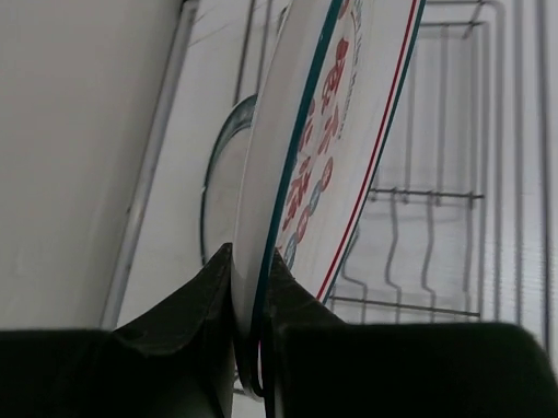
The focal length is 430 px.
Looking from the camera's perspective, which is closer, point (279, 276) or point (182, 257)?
point (279, 276)

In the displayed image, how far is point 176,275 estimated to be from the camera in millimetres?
464

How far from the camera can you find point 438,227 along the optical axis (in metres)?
0.427

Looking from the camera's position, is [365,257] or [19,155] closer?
[19,155]

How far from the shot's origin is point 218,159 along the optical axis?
294mm

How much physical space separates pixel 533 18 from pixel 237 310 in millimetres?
510

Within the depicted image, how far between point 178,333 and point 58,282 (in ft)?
1.382

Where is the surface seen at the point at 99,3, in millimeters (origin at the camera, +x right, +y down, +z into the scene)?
(-188, -214, 435)

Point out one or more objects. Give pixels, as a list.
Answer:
- black wire dish rack [458,201]

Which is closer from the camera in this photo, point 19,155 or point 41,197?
point 19,155

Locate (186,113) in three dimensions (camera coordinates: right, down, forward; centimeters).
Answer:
(-11.1, -11.5, 51.0)

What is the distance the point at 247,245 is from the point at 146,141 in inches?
18.72

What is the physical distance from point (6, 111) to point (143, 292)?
22.6 centimetres

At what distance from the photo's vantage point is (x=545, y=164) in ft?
1.392

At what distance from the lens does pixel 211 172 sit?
29.0cm

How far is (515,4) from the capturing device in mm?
468

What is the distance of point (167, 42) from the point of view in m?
0.559

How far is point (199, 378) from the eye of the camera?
60mm
